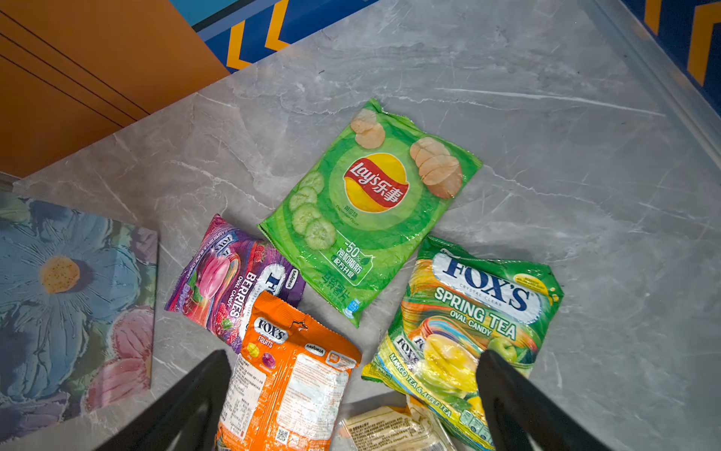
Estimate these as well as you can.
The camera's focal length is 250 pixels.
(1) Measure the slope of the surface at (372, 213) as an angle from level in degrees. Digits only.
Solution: 9
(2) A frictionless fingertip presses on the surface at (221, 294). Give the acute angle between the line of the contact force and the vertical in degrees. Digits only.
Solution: 5
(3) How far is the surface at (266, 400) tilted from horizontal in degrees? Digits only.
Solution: 6
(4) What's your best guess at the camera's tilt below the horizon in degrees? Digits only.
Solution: 69
